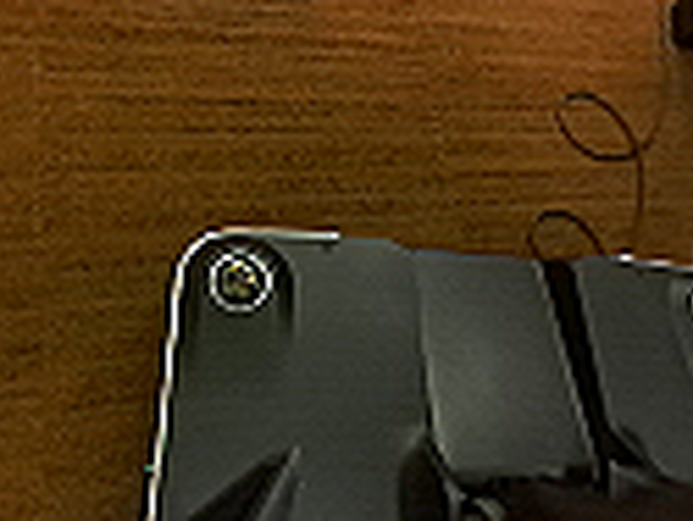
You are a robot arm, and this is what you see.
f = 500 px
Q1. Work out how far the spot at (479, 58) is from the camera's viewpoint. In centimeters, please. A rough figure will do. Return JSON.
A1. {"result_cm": 95}

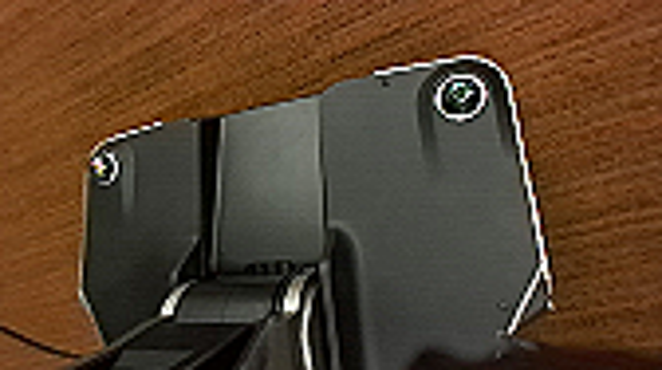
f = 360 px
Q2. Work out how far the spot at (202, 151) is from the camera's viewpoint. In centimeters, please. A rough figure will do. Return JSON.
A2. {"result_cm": 52}

